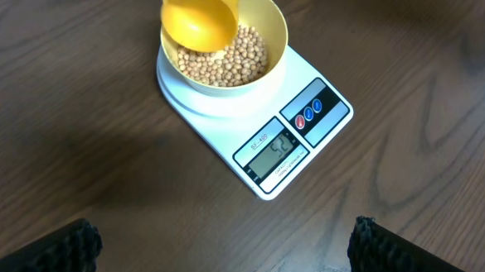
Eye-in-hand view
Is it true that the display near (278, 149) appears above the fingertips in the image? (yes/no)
Yes.
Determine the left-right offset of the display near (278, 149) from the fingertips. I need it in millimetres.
Right by 56 millimetres.
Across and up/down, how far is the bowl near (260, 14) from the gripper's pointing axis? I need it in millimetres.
Right by 36 millimetres, then up by 69 millimetres.
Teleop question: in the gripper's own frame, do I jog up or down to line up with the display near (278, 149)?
Down.
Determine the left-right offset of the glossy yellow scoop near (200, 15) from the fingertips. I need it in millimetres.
Left by 23 millimetres.
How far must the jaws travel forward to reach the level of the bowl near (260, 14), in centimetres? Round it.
Around 24 centimetres.
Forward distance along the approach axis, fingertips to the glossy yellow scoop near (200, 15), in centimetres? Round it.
Around 19 centimetres.
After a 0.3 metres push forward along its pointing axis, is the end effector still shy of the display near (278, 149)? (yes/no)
No.
